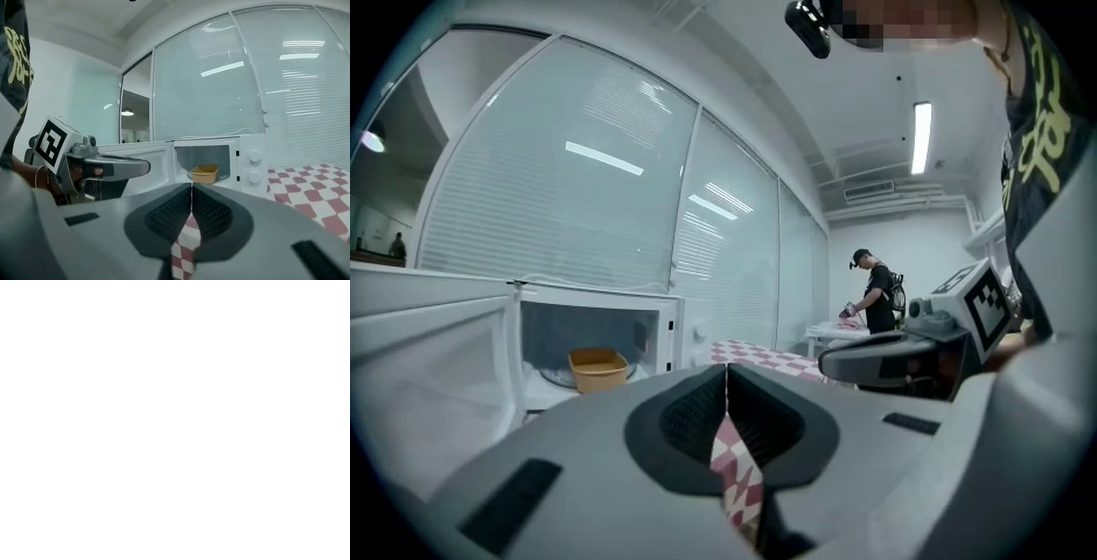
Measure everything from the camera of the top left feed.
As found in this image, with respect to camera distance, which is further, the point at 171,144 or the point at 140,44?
the point at 140,44

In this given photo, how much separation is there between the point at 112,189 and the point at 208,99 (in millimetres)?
842

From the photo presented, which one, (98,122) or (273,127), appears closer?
(273,127)

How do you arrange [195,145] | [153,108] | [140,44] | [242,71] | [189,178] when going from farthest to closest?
[140,44] → [153,108] → [242,71] → [189,178] → [195,145]

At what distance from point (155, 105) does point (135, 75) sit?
3.179 feet

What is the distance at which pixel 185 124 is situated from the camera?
0.93 metres

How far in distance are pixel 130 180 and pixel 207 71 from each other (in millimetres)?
956

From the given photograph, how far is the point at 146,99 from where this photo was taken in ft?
4.96

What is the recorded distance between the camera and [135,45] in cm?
151.2

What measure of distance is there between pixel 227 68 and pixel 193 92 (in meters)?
0.36

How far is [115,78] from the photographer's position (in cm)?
166.3

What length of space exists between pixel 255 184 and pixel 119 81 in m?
2.32

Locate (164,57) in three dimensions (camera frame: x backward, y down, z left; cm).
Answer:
(-108.6, -101.0, 16.5)

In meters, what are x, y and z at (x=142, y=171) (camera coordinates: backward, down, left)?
(-0.157, 0.047, 0.050)

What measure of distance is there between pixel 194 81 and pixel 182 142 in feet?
2.17

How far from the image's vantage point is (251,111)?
593 millimetres

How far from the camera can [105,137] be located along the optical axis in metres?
1.56

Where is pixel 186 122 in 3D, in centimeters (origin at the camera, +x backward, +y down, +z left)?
(-92.0, -15.5, -10.0)

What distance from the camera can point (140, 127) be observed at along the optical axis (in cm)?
165.3

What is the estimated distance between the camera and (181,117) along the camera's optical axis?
3.133 ft

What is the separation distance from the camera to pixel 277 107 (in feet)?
1.57

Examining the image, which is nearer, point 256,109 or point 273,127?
point 273,127

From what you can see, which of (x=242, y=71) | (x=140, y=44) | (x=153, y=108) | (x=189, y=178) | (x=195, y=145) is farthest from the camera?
(x=140, y=44)
